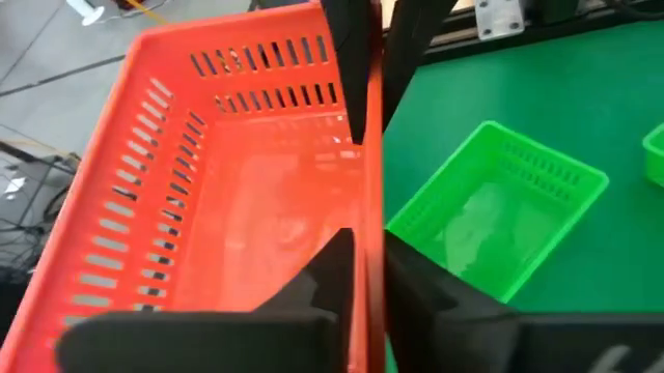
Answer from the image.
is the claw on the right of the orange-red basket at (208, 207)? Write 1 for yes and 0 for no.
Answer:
1
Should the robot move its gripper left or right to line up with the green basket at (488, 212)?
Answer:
Right.
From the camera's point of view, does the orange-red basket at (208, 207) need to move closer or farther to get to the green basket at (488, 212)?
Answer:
Farther.
